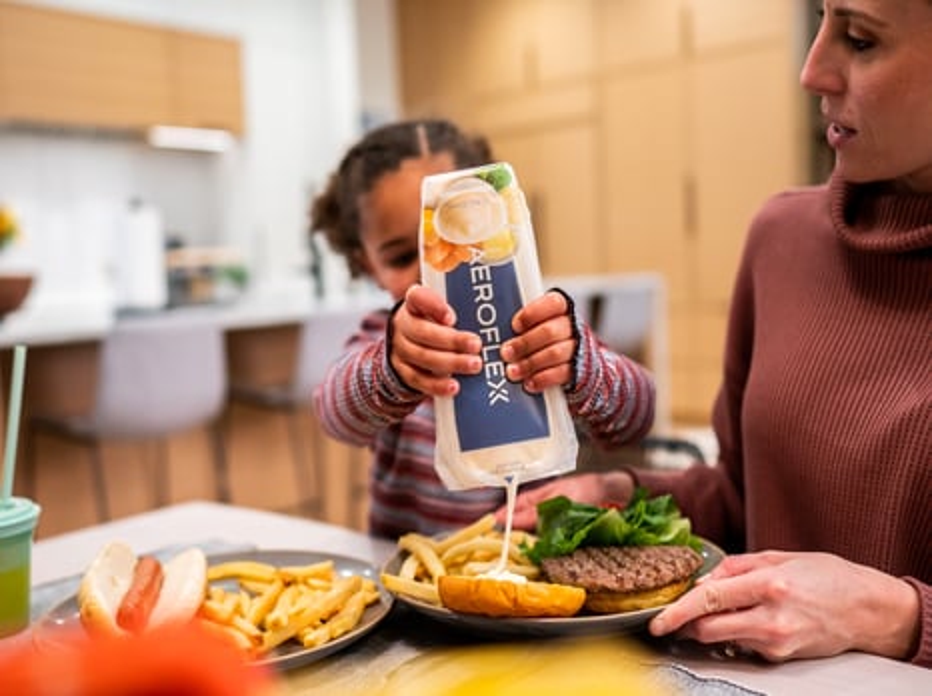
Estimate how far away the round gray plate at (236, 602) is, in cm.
83.8
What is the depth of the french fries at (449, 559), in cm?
86.9
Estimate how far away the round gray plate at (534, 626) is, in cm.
73.3
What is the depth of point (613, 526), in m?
0.847
